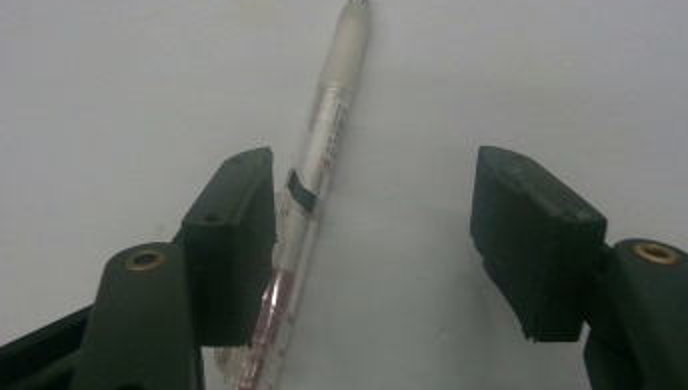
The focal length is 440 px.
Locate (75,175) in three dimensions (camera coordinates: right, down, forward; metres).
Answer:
(-0.088, -0.007, 0.141)

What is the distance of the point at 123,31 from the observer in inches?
6.87

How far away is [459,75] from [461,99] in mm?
11

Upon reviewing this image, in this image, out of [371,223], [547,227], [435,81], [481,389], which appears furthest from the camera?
[435,81]

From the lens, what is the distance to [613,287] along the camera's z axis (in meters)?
0.07

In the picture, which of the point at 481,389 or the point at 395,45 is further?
the point at 395,45

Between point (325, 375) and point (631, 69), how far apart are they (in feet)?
0.44

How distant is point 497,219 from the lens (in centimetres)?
8.7

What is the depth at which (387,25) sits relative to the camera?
0.16 m

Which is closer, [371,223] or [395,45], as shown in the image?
[371,223]

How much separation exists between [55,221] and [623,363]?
149 mm

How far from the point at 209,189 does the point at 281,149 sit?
58mm

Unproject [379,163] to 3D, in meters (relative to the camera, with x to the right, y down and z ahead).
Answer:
(0.011, -0.010, 0.132)

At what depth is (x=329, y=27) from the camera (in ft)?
0.54

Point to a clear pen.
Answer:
[315, 179]

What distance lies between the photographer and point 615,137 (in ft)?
0.42

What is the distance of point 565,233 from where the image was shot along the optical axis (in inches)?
2.75

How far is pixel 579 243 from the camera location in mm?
70
